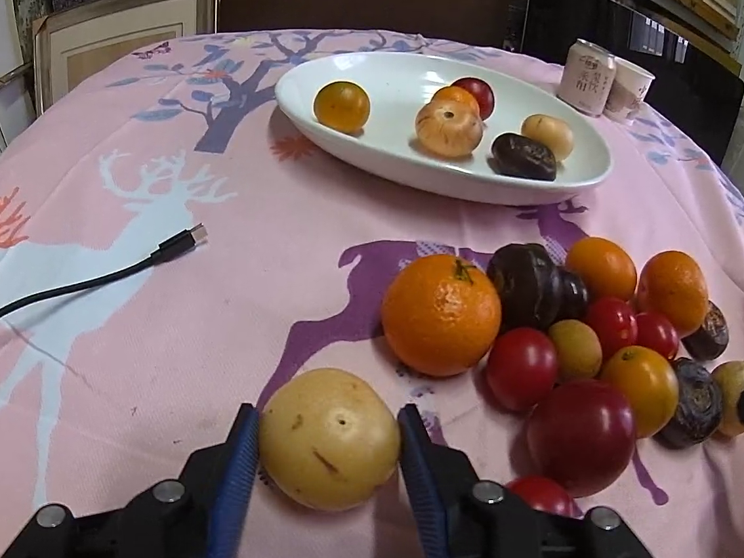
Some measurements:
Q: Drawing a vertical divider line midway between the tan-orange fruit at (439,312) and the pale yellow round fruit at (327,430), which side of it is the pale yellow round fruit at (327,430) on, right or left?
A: Left.
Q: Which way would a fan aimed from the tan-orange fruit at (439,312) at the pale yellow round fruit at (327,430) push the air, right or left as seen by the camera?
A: Left.
